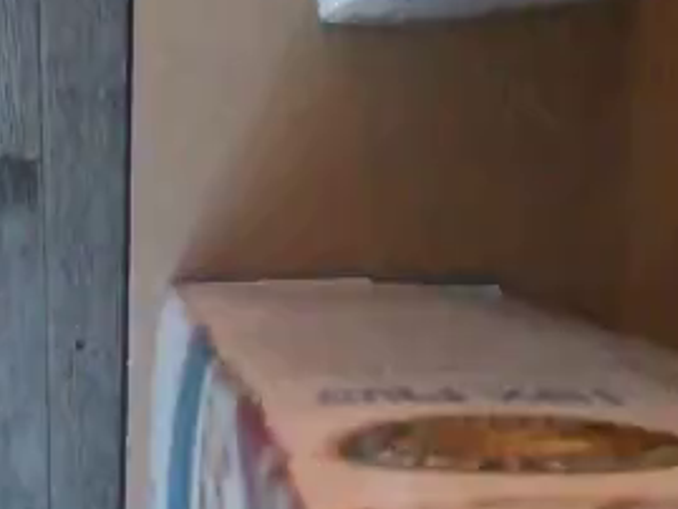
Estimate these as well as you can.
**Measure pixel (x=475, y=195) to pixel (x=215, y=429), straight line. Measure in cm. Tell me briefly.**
The actual distance between pixel (x=475, y=195) and pixel (x=215, y=429) is close to 14.3 cm.

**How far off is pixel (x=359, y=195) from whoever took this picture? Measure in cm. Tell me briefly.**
The range from the camera to pixel (x=359, y=195) is 30.7 cm.

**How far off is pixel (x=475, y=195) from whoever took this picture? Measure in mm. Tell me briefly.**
The camera is separated from pixel (x=475, y=195) by 310 mm.

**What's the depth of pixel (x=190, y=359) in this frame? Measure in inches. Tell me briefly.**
The z-distance from the camera to pixel (x=190, y=359) is 8.5 in.

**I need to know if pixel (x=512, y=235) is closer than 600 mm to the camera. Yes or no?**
yes

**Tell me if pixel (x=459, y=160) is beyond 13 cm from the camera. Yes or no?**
yes

